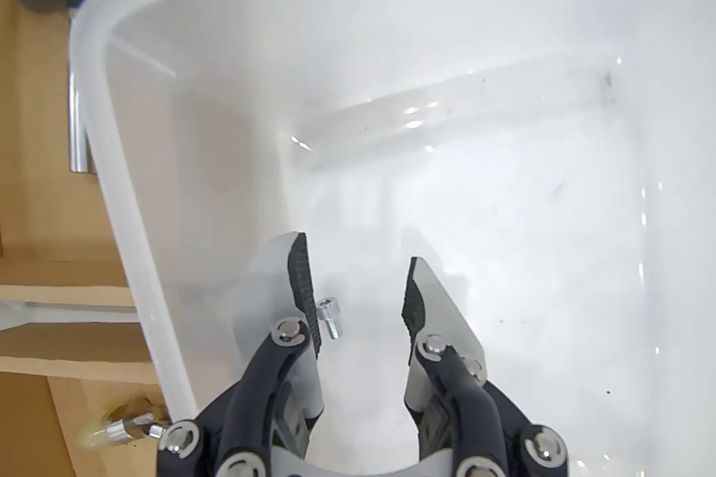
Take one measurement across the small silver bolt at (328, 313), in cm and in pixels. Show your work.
Physical size ≈ 2.3 cm
Endpoints: (327, 297), (330, 337)
Size in the image = √((330 - 327)² + (337 - 297)²) = 40 px
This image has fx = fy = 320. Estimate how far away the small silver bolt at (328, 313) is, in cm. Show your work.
Distance from the camera = focal length · physical size / size in the image = 320 · 2.3 / 40 = 18.4 cm
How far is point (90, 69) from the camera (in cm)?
8.9
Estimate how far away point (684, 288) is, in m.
0.15
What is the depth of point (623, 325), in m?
0.15
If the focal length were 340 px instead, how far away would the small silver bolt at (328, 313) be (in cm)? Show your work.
Distance from the camera = focal length · physical size / size in the image = 340 · 2.3 / 40 = 19.5 cm
